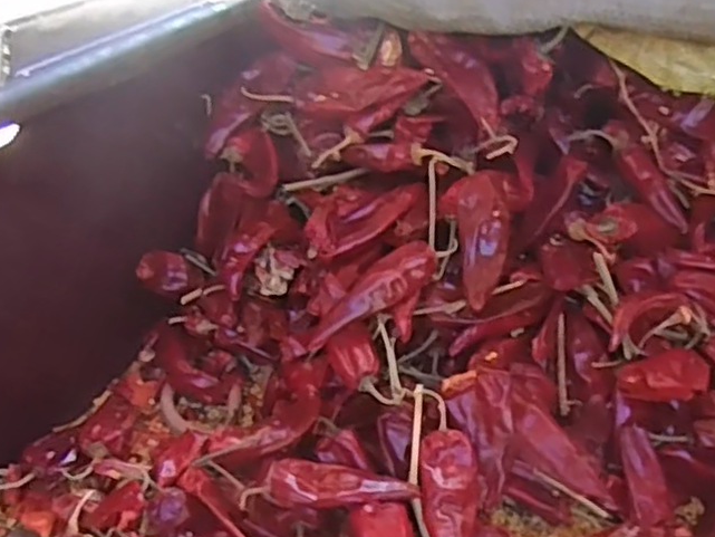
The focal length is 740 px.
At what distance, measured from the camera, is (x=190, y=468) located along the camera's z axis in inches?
17.44

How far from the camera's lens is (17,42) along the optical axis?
45.1 cm

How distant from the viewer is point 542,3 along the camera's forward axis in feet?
1.462

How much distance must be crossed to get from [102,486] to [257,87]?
0.964ft

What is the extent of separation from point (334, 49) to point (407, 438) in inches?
10.88

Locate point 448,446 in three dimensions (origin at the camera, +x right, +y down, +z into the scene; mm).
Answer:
(53, 103, 421)

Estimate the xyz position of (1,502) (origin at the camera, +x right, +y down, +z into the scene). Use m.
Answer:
(-0.209, 0.139, 0.438)

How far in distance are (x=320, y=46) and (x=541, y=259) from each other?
0.214 metres

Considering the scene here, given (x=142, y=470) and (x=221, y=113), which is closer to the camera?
(x=142, y=470)

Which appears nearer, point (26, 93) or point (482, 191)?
point (26, 93)

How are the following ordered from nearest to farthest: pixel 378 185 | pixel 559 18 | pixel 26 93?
pixel 26 93, pixel 559 18, pixel 378 185

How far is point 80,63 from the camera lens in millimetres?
427

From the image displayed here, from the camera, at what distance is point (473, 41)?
19.96 inches

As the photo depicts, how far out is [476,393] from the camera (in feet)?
1.413

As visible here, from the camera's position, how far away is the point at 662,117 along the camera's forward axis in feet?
1.653

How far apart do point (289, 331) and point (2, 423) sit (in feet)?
0.675

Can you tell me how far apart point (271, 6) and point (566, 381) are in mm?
332

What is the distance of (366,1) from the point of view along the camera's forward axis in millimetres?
481

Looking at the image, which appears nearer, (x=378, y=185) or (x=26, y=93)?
(x=26, y=93)

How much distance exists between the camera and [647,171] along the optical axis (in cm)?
50.2

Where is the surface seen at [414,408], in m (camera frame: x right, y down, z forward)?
(0.034, 0.084, 0.437)

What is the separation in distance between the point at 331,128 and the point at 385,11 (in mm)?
88

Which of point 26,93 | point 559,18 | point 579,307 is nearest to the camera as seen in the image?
point 26,93
